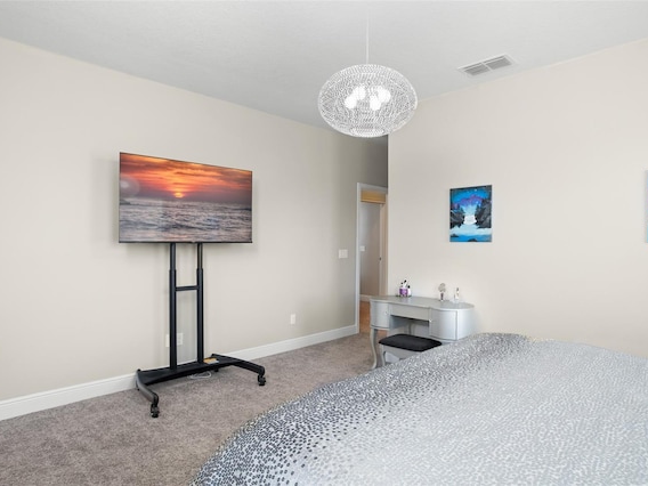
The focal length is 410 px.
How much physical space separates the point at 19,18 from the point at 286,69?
1.84 meters

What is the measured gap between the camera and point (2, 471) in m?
2.30

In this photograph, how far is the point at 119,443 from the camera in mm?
2622

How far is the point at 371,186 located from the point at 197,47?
3326 mm

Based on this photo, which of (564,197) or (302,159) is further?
(302,159)

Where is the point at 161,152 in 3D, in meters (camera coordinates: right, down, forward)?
(-1.51, -0.84, 3.85)

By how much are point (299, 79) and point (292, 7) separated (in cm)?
114

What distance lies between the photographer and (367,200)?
24.8ft

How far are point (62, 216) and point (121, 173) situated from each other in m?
0.58

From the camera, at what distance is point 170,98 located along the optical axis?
3914 mm

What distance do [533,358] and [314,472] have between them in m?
1.39

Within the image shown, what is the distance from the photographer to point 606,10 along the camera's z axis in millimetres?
2574

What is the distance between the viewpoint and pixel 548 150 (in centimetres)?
341

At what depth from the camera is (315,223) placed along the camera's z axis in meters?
5.18

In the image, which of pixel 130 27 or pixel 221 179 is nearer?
pixel 130 27

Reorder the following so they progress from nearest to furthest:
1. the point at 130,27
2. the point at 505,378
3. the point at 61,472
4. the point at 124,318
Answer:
the point at 505,378 < the point at 61,472 < the point at 130,27 < the point at 124,318

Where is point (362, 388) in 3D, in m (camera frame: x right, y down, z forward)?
(0.14, 0.54, 1.53)

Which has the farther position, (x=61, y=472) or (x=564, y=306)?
(x=564, y=306)

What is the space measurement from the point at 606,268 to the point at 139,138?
13.2ft

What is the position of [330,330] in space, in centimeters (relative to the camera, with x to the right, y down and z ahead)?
(8, 114, 535)

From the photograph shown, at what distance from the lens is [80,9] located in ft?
8.61

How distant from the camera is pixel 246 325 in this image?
449 centimetres

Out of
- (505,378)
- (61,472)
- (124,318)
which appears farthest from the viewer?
(124,318)
